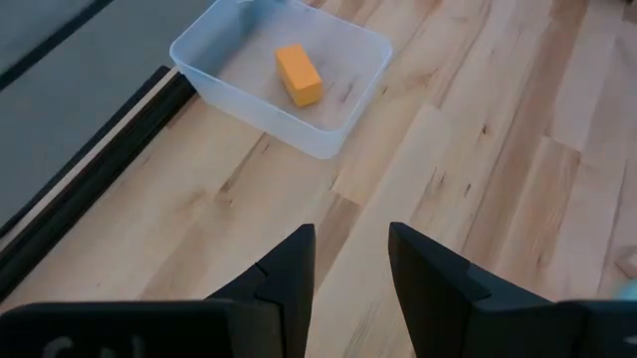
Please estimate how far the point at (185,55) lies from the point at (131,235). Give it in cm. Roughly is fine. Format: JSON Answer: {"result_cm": 18}
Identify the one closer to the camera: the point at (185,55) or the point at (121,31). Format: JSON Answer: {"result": "point at (185,55)"}
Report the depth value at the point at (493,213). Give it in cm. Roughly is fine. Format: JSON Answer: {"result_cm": 32}
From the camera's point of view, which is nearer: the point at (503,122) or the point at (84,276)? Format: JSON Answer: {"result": "point at (84,276)"}
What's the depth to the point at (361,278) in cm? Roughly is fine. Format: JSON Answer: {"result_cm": 29}
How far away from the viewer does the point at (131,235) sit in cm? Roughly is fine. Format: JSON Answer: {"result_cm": 30}
